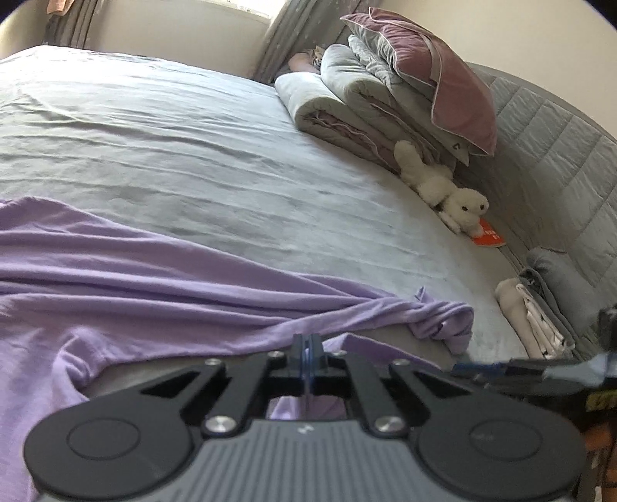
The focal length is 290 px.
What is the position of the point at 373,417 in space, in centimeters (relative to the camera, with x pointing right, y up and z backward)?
(1.6, -3.5, -6.1)

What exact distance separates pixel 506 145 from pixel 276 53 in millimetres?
1833

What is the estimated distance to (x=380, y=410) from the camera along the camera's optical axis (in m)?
0.06

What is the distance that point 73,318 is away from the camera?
13.9 centimetres

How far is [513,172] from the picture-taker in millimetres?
754

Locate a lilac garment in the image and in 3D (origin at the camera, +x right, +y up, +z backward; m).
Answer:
[154,278], at (-0.108, -0.005, -0.189)

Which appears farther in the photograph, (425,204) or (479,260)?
(425,204)

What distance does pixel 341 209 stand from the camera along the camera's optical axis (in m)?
0.44

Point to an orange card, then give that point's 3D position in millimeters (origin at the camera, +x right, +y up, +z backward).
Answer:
[488,238], at (527, 98, -703)

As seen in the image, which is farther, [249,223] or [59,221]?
[249,223]

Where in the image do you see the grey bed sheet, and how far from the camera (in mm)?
(193, 135), 419 mm

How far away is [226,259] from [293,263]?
76 mm

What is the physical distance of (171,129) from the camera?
16.04 inches

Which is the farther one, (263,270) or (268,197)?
(268,197)

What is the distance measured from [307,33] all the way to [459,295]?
2.33m

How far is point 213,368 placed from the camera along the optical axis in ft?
0.28

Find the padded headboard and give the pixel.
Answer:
(559, 155)

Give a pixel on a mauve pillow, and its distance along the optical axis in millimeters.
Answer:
(436, 73), 521 millimeters

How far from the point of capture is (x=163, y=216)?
254mm

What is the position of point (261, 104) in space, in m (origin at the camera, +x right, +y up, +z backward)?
(-0.141, 0.547, -0.820)

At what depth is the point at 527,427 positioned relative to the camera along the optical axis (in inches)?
1.82

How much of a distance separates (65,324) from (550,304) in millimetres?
642
